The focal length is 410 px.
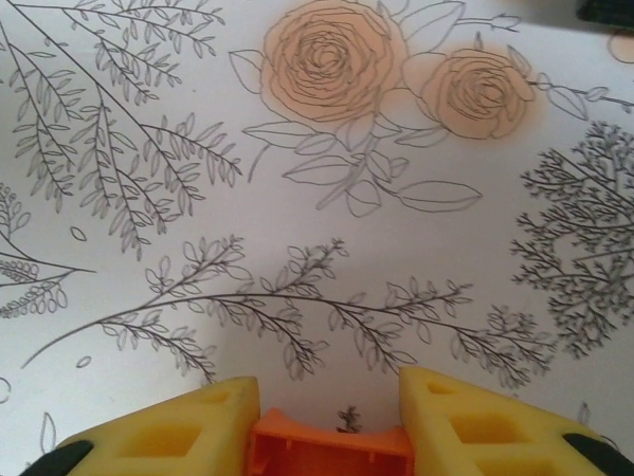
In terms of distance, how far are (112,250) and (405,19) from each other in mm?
103

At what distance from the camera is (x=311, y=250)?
0.345ft

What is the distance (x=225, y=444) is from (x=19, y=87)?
12.3cm

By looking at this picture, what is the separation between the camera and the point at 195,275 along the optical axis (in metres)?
0.11

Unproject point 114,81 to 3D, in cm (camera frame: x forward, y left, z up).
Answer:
(12.0, 5.9, 4.6)

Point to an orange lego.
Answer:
(330, 457)

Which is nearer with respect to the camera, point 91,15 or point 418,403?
point 418,403

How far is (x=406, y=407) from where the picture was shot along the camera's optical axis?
7.5 centimetres

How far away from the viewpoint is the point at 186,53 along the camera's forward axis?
4.70 inches

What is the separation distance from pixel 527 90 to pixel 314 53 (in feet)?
0.19

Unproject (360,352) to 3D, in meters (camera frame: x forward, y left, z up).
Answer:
(0.099, -0.010, -0.028)

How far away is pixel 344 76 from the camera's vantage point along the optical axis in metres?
0.11

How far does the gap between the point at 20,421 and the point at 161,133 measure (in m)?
0.08

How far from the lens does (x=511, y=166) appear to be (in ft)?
0.34

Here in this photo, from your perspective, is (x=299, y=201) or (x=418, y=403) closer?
(x=418, y=403)

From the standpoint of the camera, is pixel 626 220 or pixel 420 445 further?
pixel 626 220

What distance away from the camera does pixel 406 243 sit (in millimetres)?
103

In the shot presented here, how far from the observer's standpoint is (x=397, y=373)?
0.320ft
